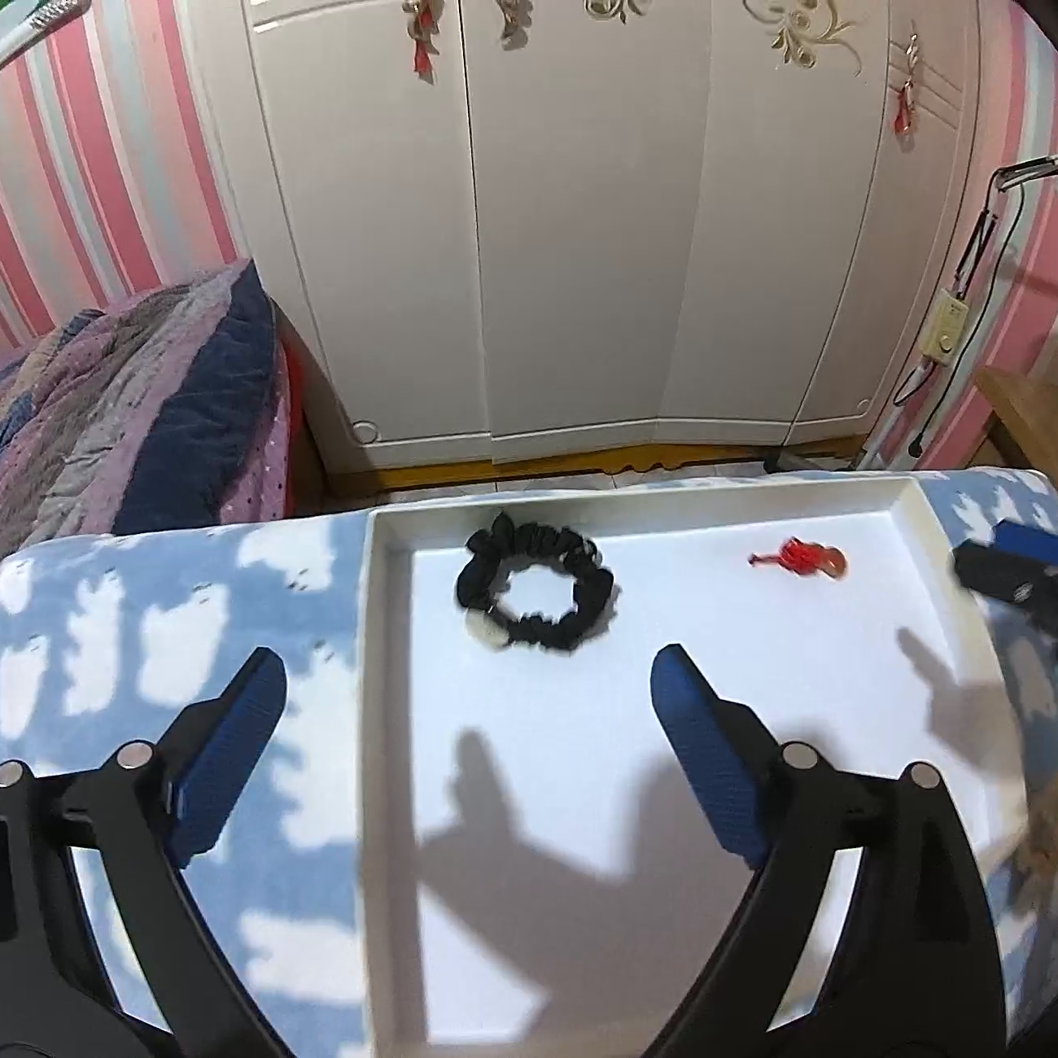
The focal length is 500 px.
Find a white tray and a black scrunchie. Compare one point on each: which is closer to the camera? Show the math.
White tray: pixel (548, 883), depth ≈ 15.7 cm
Black scrunchie: pixel (562, 548), depth ≈ 22.2 cm
Comparison: 15.7 < 22.2
Closer: white tray
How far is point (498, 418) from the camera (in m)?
1.091
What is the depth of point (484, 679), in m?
0.210
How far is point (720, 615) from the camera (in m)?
0.219
